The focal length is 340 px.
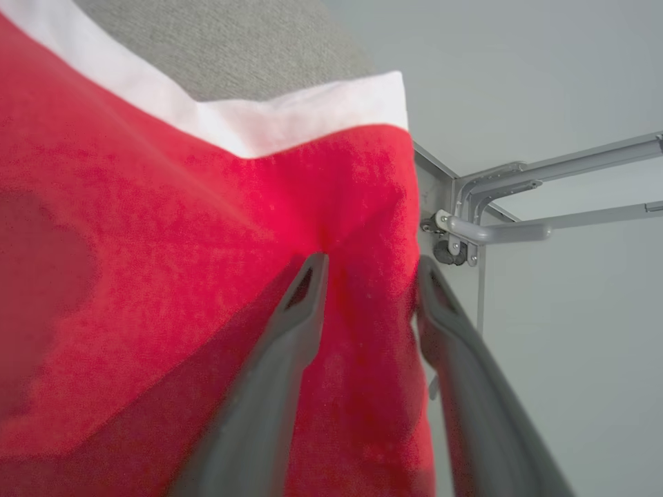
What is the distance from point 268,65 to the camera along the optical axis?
0.644 ft

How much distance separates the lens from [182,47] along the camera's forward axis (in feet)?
0.54

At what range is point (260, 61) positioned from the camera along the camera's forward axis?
19.3cm

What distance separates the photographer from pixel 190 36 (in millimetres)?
168

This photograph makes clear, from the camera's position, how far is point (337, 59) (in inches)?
9.44

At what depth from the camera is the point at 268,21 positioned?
0.20m

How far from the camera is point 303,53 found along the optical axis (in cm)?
21.7

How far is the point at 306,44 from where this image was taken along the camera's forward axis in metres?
0.22
